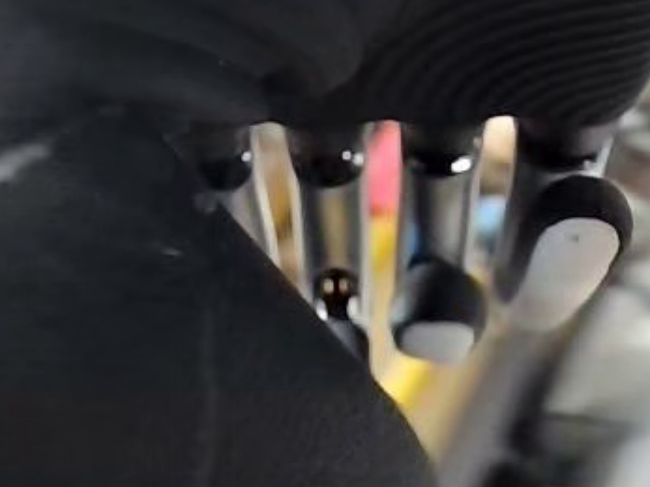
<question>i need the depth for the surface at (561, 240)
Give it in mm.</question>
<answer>It's roughly 101 millimetres from the lens.</answer>
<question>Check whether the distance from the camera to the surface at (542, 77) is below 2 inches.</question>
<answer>Nope.</answer>
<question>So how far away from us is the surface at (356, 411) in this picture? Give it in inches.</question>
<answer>Maybe 2.6 inches.</answer>
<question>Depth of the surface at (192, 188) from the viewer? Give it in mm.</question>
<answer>I'd estimate 70 millimetres.</answer>
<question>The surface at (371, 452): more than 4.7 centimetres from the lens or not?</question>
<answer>Yep.</answer>
